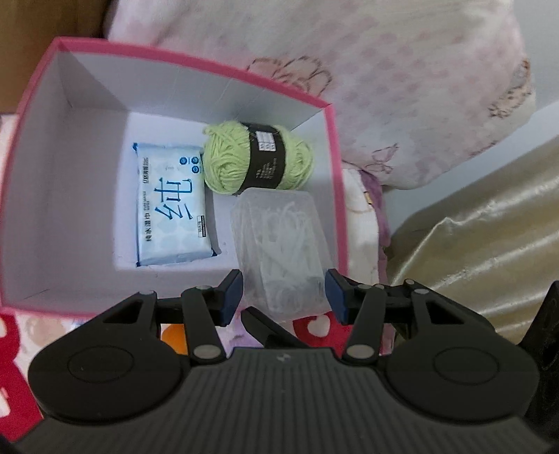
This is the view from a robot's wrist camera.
Question: I'm trying to tell which is farther from the camera, the green yarn ball at pixel [226, 164] or the open pink box at pixel [195, 62]. Return JSON.
Answer: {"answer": "green yarn ball"}

Question: Can you tell me whether pixel [458, 291] or pixel [305, 120] is closer to the camera? Return JSON.
Answer: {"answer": "pixel [305, 120]"}

Question: Any idea how far the open pink box at pixel [195, 62] is from pixel [354, 129]? Answer in inches. Round it. Return JSON.
Answer: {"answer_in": 9}

Question: From this vantage point, how far off is pixel [318, 209]? Answer in inches. Round it. Return JSON.
Answer: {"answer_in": 11}

Question: depth from camera for pixel [188, 171]
Answer in inches. Round it. Return JSON.
Answer: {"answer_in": 10}

